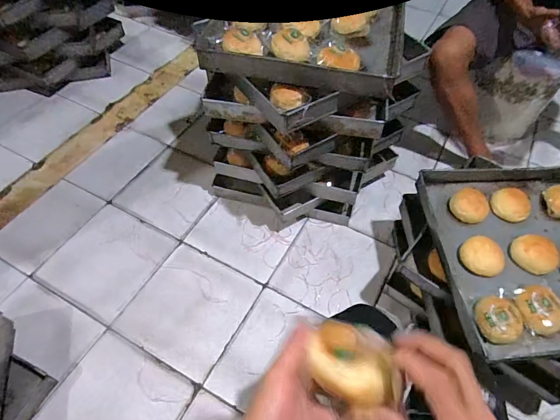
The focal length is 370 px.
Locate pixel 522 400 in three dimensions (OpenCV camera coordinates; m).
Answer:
(0.589, 0.461, 0.857)

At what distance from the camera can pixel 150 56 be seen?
5.717ft

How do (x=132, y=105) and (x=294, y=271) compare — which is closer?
(x=294, y=271)

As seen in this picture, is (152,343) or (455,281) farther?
(152,343)

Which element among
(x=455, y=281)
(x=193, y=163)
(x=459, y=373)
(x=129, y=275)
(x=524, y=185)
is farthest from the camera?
(x=193, y=163)

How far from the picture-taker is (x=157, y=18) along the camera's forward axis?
6.279 feet

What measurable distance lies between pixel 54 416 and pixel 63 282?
1.132ft

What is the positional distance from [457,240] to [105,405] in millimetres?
918

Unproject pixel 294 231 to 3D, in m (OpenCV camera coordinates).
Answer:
(0.046, 0.067, 1.146)

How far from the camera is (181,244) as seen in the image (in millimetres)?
1129

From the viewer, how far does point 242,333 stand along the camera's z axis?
97.7 centimetres

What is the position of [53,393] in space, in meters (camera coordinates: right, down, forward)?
(-0.527, 0.428, 0.886)

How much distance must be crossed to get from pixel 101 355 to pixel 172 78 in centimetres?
114.8

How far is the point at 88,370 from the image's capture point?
0.93 meters

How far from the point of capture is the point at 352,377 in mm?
307

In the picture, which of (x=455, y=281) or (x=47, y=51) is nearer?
(x=455, y=281)

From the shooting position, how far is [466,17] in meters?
1.20

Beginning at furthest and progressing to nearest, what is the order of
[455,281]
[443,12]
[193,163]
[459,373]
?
[443,12] > [193,163] > [455,281] > [459,373]

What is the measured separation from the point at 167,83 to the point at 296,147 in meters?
0.95

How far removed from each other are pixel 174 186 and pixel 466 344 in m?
0.98

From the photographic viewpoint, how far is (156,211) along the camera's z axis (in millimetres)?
1202

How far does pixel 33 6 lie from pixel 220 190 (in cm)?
98.3

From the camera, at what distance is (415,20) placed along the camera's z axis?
2.15m
